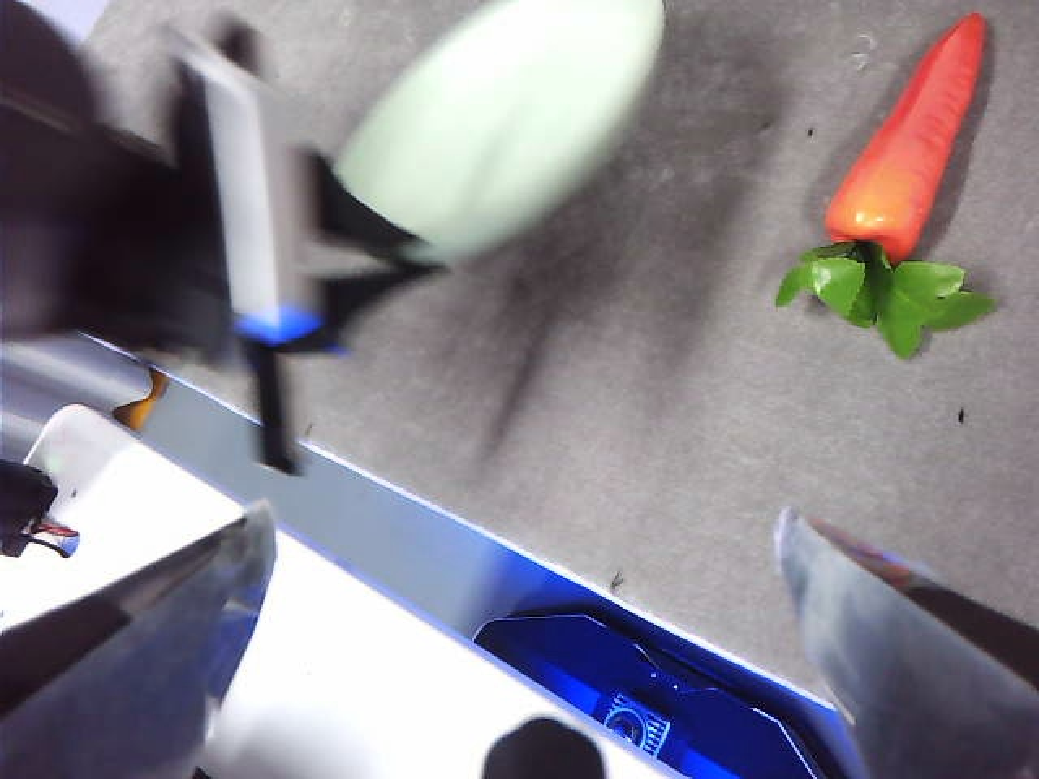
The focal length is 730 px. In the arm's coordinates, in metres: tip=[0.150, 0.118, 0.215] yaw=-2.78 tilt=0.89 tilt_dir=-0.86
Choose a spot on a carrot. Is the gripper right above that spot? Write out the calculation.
Carrot: pixel (879, 211)
Where the gripper would land: (722, 651)
Error right in the image ≈ 0.089 m
Error up in the image ≈ 0.167 m
Image right, in the arm's axes = (cos(yaw), sin(yaw)) = (cos(-2.78), sin(-2.78)) = (-0.935, -0.354)
Image up, in the arm's axes = (-sin(yaw), cos(yaw)) = (0.354, -0.935)
Move = error right × image right + error up × image up = 0.089 × (-0.935, -0.354) + 0.167 × (0.354, -0.935) = (-0.024, -0.188) m
Goal = tip + move = (0.150, 0.118) + (-0.024, -0.188) = (0.126, -0.070) m
Distance to move = √((-0.024)² + (-0.188)²) = 0.190 m
Lined up (within 0.02 m)? 0.190 ≥ 0.02, so no
